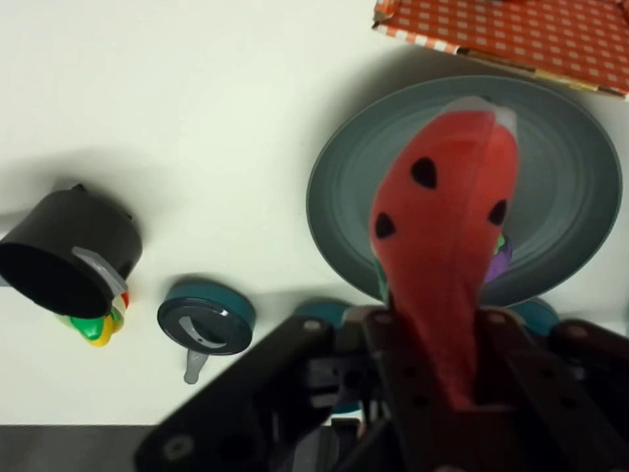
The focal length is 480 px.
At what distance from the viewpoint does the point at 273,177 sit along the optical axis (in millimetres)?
439

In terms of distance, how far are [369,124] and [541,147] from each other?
138mm

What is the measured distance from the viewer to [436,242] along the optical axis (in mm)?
139

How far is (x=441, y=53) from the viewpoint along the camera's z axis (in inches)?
13.52

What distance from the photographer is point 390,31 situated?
24.5 centimetres

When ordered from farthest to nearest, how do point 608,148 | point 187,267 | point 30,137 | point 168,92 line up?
point 187,267
point 30,137
point 168,92
point 608,148

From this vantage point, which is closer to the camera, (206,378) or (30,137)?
(30,137)

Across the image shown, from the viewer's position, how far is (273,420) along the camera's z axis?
0.098 m

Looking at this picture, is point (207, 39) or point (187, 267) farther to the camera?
point (187, 267)

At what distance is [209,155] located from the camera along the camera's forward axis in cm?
43.3

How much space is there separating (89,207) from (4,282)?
5.04 inches

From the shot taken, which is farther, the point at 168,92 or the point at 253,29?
the point at 168,92

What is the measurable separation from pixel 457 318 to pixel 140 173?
0.393m

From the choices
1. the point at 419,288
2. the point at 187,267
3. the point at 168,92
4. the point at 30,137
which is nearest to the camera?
the point at 419,288

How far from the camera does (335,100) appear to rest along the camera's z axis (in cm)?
38.0

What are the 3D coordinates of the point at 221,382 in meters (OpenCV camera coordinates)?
(-0.020, 0.031, 0.101)

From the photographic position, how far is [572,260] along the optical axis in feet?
1.356

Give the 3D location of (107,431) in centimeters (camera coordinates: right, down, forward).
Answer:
(-63.9, 60.4, 150.4)

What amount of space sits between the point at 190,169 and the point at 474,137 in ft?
1.137

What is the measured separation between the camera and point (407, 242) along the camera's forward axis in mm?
143

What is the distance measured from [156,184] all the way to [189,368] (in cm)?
29.7

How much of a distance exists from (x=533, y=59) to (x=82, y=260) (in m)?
0.384

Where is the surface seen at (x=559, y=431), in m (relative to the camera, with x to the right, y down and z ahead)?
(0.040, 0.032, 0.078)
